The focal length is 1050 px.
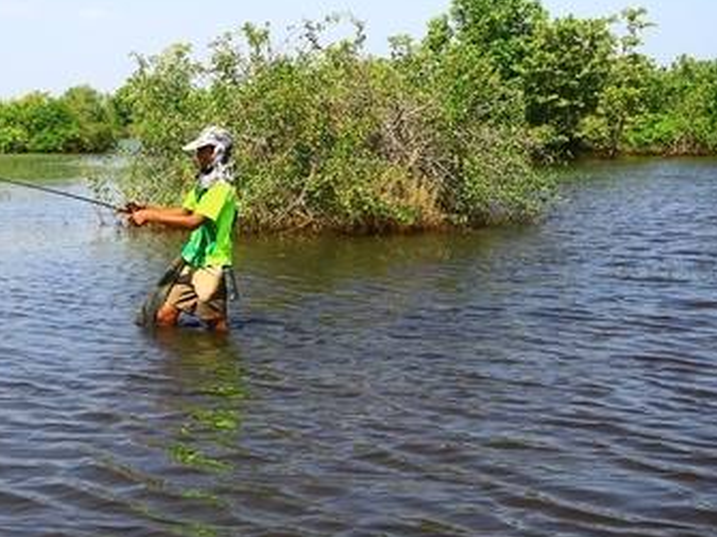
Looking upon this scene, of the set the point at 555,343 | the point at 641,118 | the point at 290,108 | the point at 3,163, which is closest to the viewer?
the point at 555,343

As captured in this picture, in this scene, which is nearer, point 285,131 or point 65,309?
point 65,309

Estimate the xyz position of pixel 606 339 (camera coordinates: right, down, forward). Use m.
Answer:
(2.71, 0.79, 12.68)

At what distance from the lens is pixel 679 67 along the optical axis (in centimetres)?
7513

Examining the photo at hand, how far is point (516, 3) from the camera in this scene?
60431 millimetres

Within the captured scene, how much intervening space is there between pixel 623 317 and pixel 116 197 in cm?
1905

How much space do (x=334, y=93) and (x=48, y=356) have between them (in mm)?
13045

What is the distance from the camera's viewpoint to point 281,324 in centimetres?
1330

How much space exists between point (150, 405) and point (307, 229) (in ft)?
48.7

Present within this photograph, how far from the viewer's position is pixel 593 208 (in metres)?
31.2

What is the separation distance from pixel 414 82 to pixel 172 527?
19.1m

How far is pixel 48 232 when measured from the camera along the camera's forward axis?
2505 cm

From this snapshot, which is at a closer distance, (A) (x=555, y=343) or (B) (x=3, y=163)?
(A) (x=555, y=343)

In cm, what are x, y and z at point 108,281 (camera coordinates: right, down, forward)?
(-417, 22, 1710)

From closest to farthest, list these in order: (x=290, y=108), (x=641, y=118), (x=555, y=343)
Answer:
(x=555, y=343)
(x=290, y=108)
(x=641, y=118)

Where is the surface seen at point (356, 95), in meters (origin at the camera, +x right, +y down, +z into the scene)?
(-0.13, -3.78, 23.23)

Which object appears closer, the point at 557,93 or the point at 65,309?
the point at 65,309

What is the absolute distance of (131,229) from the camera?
2573 centimetres

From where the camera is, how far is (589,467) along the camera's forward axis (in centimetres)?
798

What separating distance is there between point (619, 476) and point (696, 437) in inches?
49.1

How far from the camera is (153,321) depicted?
1245 cm

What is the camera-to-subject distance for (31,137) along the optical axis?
236ft

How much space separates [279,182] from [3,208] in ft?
41.8
